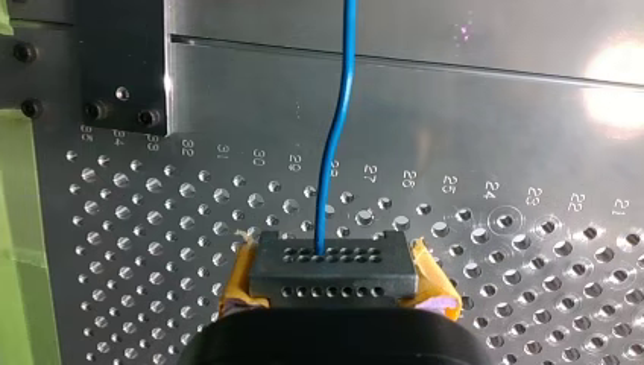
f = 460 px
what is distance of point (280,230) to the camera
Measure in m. It's 0.255 m away.
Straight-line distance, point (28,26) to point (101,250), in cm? roughly 13.0 cm
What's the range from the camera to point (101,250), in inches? Depth: 11.1 in.
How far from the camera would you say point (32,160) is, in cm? Around 26.8 cm.
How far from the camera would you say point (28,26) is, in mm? Depth: 242 mm.
